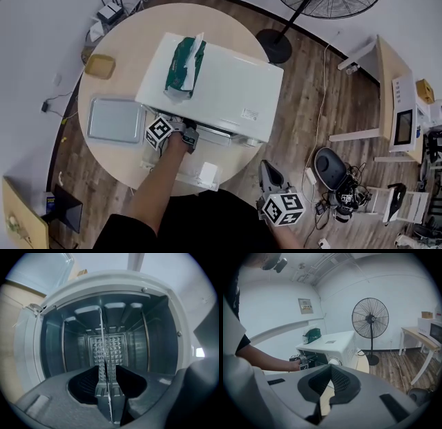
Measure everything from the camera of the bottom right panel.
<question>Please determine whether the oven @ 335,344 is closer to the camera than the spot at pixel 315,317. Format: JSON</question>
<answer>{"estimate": true}</answer>
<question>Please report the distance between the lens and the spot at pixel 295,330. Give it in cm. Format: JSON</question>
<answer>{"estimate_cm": 129.8}</answer>
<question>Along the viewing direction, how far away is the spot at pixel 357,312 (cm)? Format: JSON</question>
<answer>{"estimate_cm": 83.6}</answer>
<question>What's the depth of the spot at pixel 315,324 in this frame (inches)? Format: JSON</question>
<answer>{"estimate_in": 16.0}</answer>
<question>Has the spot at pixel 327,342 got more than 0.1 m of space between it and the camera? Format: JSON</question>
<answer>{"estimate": true}</answer>
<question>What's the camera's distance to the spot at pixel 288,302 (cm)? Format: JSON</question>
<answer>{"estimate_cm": 98.0}</answer>
